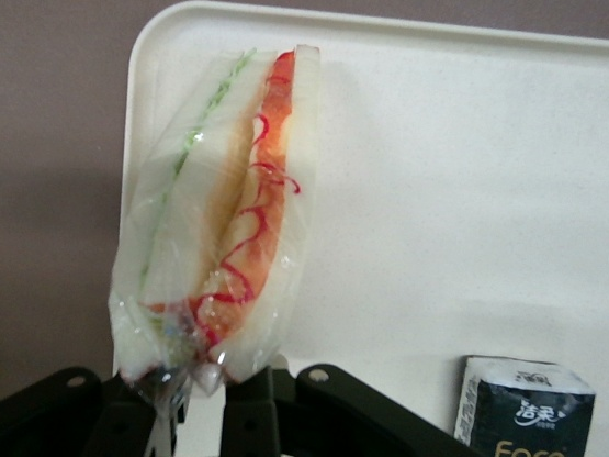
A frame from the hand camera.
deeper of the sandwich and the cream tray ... the cream tray
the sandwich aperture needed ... 5.6 cm
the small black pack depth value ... 21.1 cm
